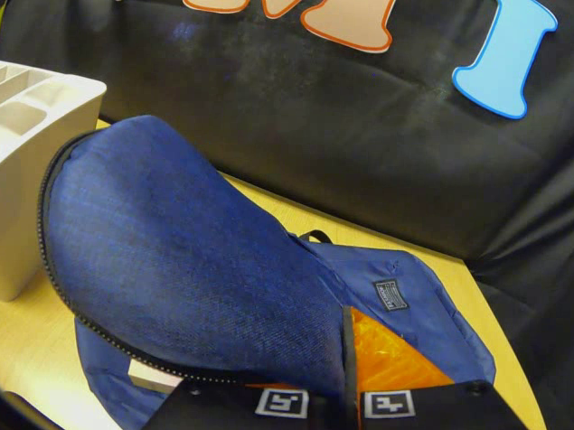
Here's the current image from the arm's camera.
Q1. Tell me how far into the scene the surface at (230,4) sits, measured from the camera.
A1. 360 mm

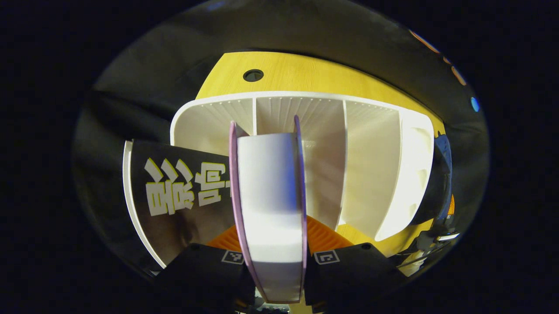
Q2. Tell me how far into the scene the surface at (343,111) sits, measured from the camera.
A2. 130 mm

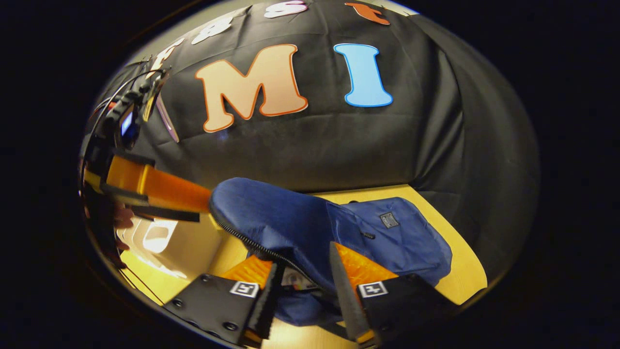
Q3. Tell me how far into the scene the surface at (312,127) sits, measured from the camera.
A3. 472 mm

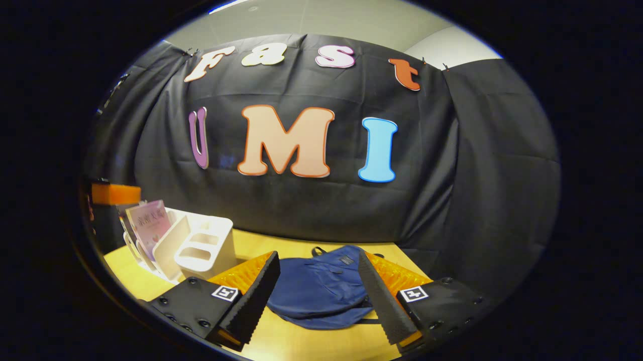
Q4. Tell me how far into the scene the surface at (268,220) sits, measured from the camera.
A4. 658 mm

